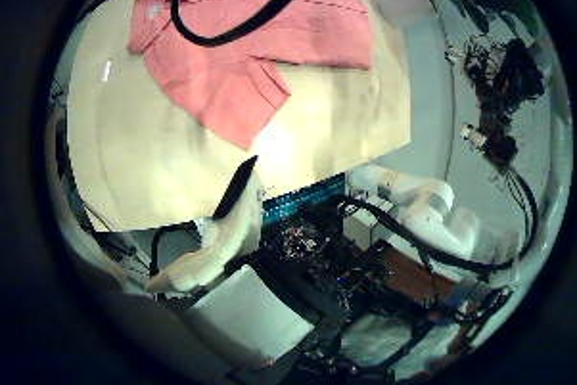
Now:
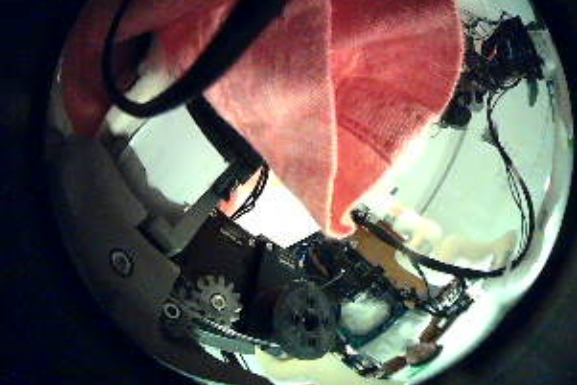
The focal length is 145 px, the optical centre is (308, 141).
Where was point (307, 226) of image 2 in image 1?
[279, 177]
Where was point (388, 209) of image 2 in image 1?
[379, 179]
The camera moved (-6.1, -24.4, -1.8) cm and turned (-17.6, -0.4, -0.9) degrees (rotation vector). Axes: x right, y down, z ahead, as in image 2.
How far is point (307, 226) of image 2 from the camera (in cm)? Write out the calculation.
In image 1: (279, 177)
Lens distortion: too large to triangulate
Depth ≈ 34.6 cm
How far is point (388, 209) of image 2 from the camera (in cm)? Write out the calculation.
In image 1: (379, 179)
Lens distortion: too large to triangulate
Depth ≈ 43.0 cm
